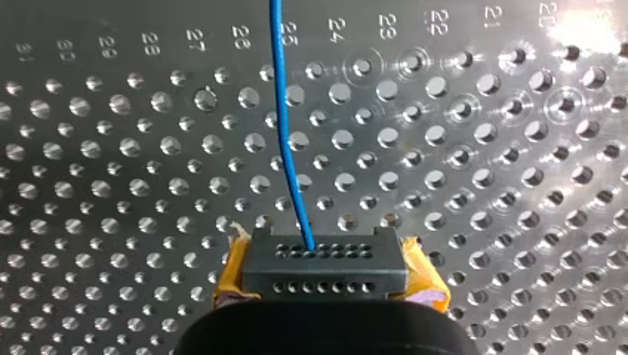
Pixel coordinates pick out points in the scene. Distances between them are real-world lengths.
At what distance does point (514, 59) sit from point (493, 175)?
4.8cm

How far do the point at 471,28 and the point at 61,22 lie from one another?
17.2 cm

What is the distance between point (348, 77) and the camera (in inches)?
7.34

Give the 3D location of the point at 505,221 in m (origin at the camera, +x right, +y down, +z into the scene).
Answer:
(0.085, 0.014, 0.201)

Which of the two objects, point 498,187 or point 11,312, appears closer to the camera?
point 498,187

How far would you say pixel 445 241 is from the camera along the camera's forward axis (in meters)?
0.208

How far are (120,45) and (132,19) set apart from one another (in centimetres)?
1.2

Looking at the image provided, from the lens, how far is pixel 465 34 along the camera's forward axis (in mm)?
176

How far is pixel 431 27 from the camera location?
176 mm

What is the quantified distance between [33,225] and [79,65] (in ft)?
0.301

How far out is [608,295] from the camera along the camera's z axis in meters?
0.207

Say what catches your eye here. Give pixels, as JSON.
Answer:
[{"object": "blue cable", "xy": [286, 111]}]

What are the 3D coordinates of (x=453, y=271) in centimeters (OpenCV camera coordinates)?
(6.6, 3.9, 21.2)

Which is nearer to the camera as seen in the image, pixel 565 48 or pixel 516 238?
pixel 565 48

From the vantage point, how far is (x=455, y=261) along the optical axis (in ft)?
0.690

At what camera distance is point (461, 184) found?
19.7 cm

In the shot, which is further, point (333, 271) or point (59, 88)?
point (59, 88)

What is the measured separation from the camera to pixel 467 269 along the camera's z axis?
8.32 inches
